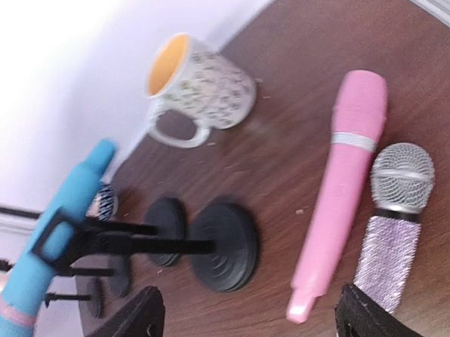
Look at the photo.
Input: If something were placed exactly halfway between the pink microphone at pixel (359, 109) and the yellow-lined mug at pixel (193, 82), would it appear to the left of the pink microphone at pixel (359, 109)?
Output: Yes.
Input: Which direction, right or left as seen by the camera, moves the yellow-lined mug at pixel (193, 82) horizontally farther from the glittery purple microphone at pixel (403, 170)?
Output: Left.
Input: If I flick the glittery purple microphone at pixel (403, 170) sideways toward whichever left-or-right border of the image is closest, does it go right or left?
Output: Right.
Input: Suppose the wrist-camera picture is spun 180 degrees. Of the glittery purple microphone at pixel (403, 170) or the yellow-lined mug at pixel (193, 82), which ends up closer to the image's bottom?
Output: The yellow-lined mug.
Input: A card covers exactly one half of the image, left or right. Which half must it be if the pink microphone at pixel (359, 109) is showing?
Output: Left.
Input: Would the yellow-lined mug at pixel (193, 82) lead if the glittery purple microphone at pixel (403, 170) and the yellow-lined mug at pixel (193, 82) got reeled in toward the camera together?
Output: No.
